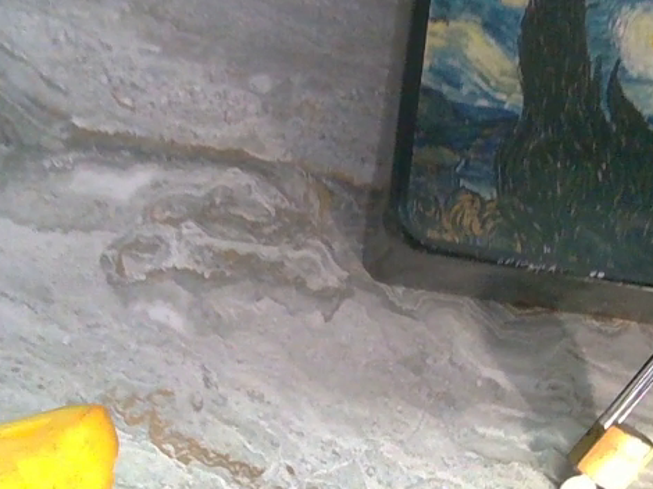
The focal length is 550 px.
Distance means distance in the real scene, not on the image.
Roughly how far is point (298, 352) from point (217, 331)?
3.5 cm

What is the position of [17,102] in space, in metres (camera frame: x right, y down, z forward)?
(-0.138, -0.064, 0.255)

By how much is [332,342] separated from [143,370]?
0.258 ft

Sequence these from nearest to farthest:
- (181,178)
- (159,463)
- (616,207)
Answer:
(616,207), (159,463), (181,178)

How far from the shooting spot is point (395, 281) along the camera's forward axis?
23.7 centimetres

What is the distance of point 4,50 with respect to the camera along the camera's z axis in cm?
26.0

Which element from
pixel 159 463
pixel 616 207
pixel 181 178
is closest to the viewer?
pixel 616 207

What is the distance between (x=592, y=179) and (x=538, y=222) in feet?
0.083

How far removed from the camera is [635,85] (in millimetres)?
178

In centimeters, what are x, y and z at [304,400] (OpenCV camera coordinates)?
(-0.9, 6.6, 23.4)

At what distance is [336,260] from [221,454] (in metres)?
0.093

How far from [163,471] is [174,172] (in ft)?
0.412

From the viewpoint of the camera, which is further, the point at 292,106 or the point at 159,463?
the point at 292,106

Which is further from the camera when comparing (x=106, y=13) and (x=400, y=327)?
(x=106, y=13)

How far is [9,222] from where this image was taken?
0.800 ft

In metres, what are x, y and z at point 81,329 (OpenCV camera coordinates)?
(-0.101, 0.035, 0.236)

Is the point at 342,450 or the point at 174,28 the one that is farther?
the point at 174,28

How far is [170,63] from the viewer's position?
26.3cm

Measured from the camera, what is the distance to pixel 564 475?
0.232 meters

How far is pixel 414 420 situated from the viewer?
0.769ft

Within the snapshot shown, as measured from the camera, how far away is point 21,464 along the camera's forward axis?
76 millimetres

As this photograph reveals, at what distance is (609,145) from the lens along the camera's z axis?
0.567ft

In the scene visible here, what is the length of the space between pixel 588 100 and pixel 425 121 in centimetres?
5.8
